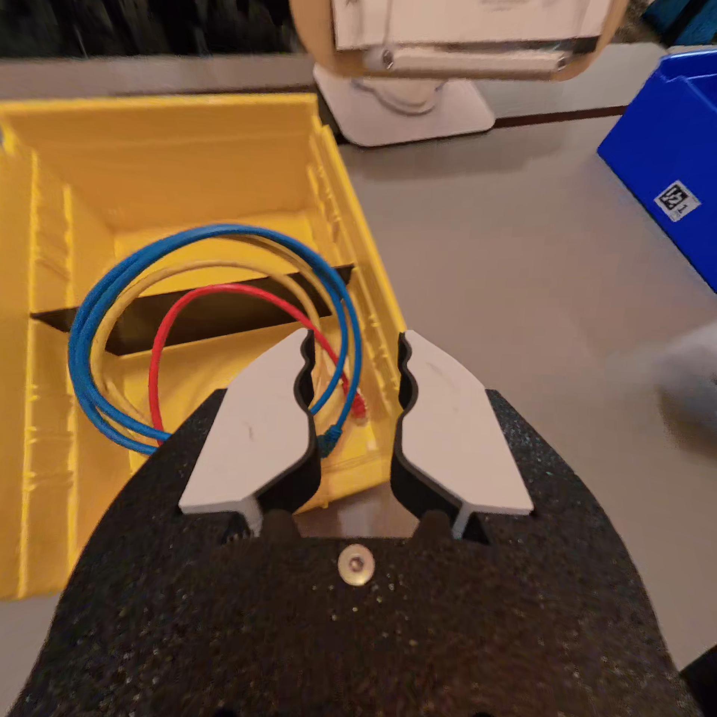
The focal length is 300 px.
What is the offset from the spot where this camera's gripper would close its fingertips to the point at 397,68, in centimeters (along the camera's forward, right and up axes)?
(12.6, 3.5, 24.9)

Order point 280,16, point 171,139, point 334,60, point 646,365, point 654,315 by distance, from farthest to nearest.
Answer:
point 280,16, point 654,315, point 646,365, point 334,60, point 171,139

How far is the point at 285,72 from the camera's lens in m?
0.401

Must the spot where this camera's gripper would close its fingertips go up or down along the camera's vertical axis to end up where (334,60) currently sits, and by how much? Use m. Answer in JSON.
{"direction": "up", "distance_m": 0.254}

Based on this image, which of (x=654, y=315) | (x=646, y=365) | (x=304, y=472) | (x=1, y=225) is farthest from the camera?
(x=654, y=315)

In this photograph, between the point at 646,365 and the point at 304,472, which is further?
the point at 646,365

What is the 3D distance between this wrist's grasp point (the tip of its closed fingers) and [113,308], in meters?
0.145

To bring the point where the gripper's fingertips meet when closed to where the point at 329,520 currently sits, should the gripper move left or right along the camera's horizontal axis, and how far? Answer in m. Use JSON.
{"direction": "left", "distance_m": 0.022}

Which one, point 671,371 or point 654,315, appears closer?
point 671,371

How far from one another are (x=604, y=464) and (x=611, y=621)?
30.4 cm

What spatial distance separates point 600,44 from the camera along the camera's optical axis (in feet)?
1.051

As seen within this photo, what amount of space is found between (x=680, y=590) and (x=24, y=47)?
2513 mm

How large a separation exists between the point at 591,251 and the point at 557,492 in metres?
0.421

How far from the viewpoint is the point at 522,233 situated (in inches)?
14.27

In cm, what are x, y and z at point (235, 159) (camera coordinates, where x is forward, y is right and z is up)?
(26.1, -10.7, 17.3)

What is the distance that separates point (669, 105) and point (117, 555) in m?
0.600

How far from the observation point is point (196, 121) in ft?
0.751

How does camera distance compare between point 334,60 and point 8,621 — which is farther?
point 334,60

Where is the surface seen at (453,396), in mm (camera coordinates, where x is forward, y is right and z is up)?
(89, 28, -11)

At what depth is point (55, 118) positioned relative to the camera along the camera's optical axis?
0.666ft

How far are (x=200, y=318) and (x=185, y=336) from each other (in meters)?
0.028

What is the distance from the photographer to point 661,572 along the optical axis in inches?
9.96

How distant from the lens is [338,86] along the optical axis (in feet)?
1.314

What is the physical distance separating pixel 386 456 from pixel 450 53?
0.363m

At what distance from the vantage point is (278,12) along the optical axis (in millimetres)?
1413

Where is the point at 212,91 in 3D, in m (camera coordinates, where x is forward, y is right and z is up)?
(0.370, -0.179, 0.328)

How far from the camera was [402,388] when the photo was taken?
0.105 meters
